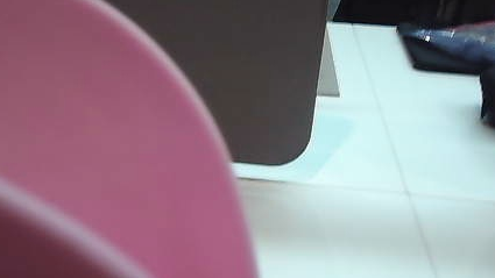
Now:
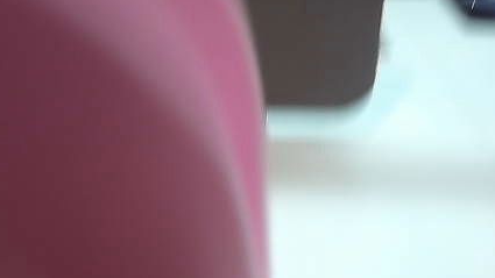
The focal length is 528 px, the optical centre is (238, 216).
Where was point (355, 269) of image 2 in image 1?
out of view
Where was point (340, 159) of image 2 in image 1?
[279, 211]
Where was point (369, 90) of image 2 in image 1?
[304, 151]
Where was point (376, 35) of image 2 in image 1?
[312, 99]
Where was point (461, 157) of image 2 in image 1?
[387, 213]
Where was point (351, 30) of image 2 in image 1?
[289, 97]
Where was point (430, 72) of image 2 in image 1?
[372, 123]
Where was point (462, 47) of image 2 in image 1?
[405, 97]
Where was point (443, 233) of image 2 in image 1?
out of view
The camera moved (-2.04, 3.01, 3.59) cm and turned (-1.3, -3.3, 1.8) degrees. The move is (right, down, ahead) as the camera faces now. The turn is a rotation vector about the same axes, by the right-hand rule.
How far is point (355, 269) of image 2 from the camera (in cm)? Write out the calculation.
Match in image 1: out of view, so can't triangulate
Estimated depth ≈ 31.3 cm
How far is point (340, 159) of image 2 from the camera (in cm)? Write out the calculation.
Match in image 1: (279, 211)
Lens distortion: small
With the camera's turn undone = (279, 211) rotated by (1.3, 3.3, -1.8) degrees = (309, 197)
Disparity in y = 197 − 159 = 38 px
Pixels from centre = 197 − 216 = -19 px
Depth = (focal length × move down − pixels from centre × move ahead) ÷ disparity = (528 × 3.01 − (-19) × 3.59) ÷ 38 = (1589.28 − (-68.21)) ÷ 38 = 1657.49 ÷ 38 = 43.6 cm
